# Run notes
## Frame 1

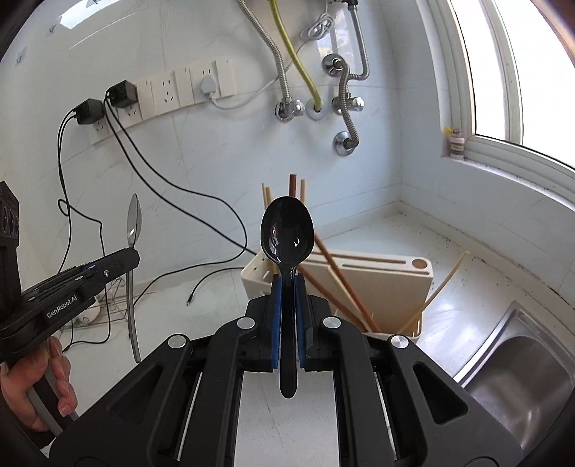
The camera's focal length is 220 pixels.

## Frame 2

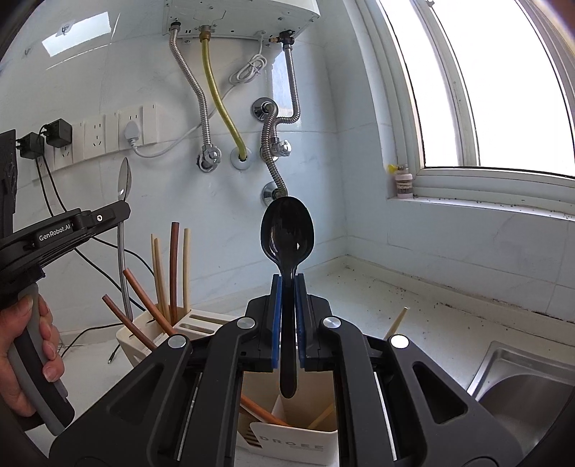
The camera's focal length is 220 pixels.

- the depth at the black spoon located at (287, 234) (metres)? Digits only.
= 0.131
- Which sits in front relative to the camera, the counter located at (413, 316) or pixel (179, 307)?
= pixel (179, 307)
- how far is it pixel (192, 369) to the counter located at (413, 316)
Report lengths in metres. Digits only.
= 0.436
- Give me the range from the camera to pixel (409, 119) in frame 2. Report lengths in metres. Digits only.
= 0.439
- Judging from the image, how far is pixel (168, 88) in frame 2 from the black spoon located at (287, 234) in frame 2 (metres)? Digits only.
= 0.451
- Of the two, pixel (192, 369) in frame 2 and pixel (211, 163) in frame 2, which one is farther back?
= pixel (211, 163) in frame 2
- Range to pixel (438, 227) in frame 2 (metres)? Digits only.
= 0.380
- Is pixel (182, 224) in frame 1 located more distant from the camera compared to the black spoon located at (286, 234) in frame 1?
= Yes.
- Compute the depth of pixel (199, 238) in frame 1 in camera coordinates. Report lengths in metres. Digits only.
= 0.502
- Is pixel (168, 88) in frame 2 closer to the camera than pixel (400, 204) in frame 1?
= Yes.
